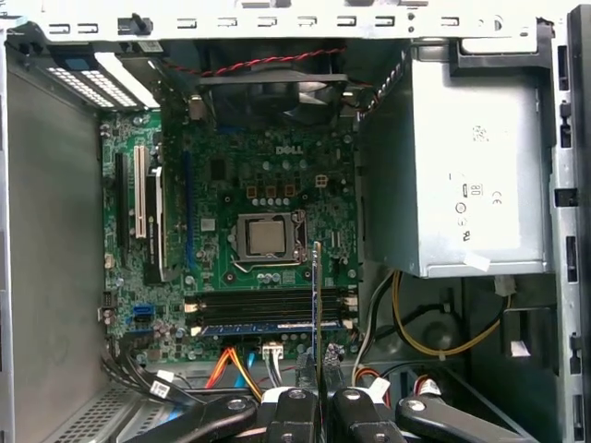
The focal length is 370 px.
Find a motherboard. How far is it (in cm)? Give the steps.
Pixel: (218, 212)
Edge pixels: (104, 234), (356, 234)
Size in pixels = 356 − 104 = 252 px
Actual size ≈ 24.3 cm
Distance from the camera = focal length × actual size / size in pixels = 370 × 24.3 / 252 = 35.7 cm
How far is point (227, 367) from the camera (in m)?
0.328
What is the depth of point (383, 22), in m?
0.204
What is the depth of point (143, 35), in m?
0.198
